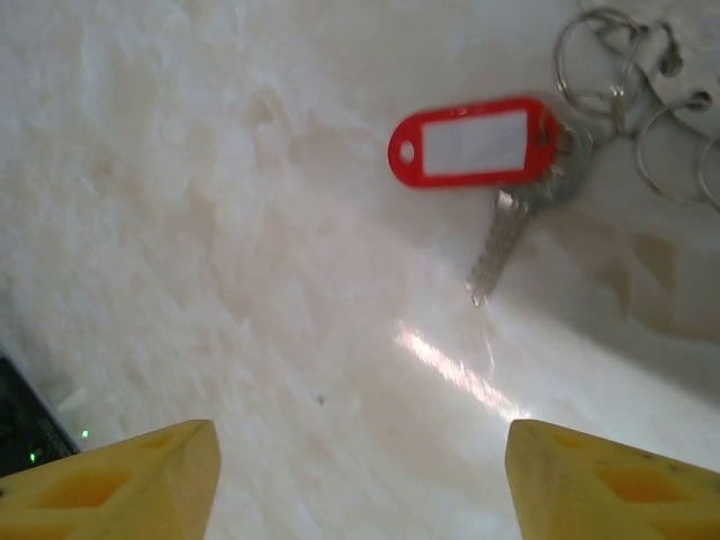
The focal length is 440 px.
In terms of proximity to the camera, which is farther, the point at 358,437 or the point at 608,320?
the point at 358,437

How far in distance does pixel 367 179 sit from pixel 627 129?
73 mm

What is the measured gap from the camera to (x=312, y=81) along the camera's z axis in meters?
0.15

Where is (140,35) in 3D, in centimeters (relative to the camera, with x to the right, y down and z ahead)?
(-9.7, -10.6, 19.3)

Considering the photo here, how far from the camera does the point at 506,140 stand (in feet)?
0.39

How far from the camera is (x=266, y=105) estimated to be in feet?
0.53

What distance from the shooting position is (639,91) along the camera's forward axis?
0.330 ft

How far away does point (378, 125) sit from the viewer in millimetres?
138

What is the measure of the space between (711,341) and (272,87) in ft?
0.49

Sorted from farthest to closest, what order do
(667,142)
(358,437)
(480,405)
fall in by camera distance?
(358,437)
(480,405)
(667,142)

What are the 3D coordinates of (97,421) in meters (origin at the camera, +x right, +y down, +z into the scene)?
(-0.166, 0.093, 0.277)

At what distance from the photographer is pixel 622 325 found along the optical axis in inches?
4.31

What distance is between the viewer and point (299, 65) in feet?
0.49

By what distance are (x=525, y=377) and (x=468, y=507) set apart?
0.166 ft

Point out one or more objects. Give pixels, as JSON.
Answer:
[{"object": "keyring", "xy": [630, 84]}]

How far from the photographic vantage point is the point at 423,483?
0.492 ft

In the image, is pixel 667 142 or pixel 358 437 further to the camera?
pixel 358 437

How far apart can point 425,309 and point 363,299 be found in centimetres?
2.3
